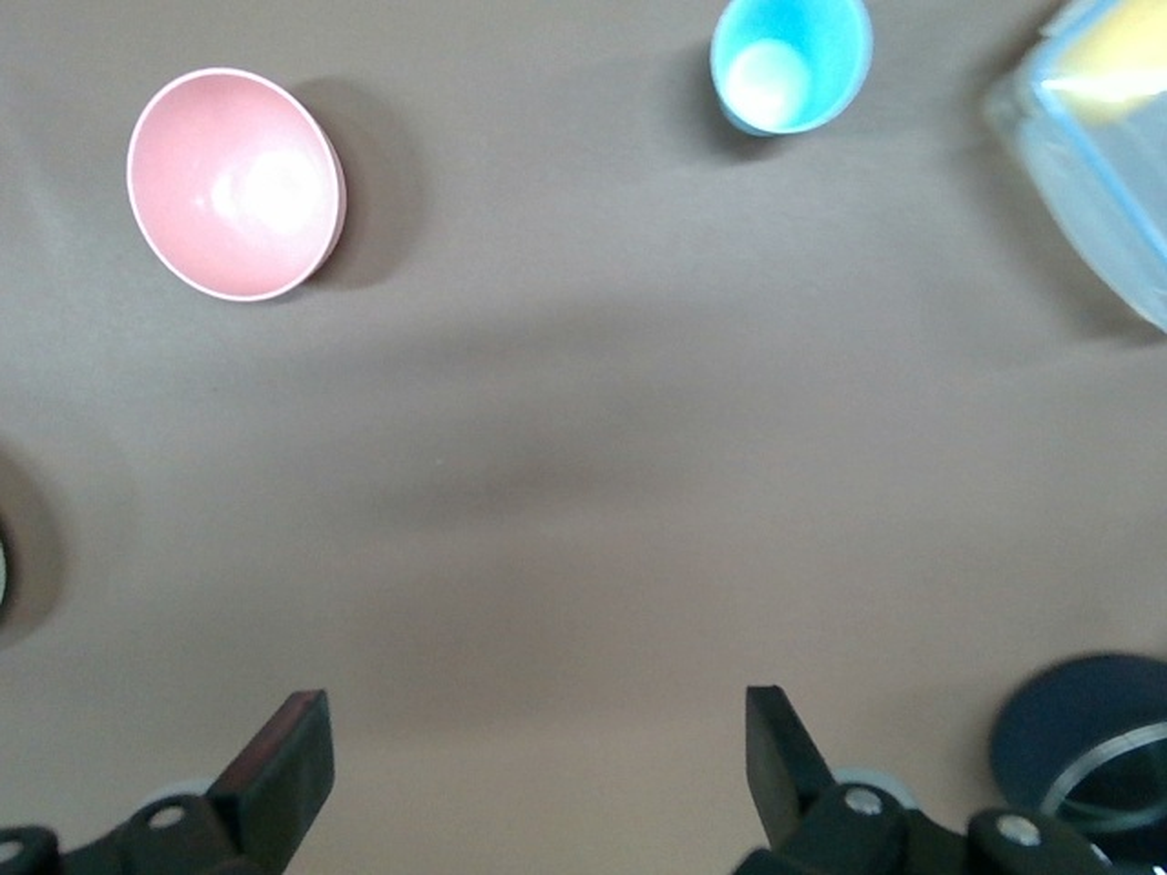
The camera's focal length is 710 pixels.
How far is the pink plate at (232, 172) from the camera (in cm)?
47.7
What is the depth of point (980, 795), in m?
0.547
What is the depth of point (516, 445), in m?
0.513
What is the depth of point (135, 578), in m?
0.579
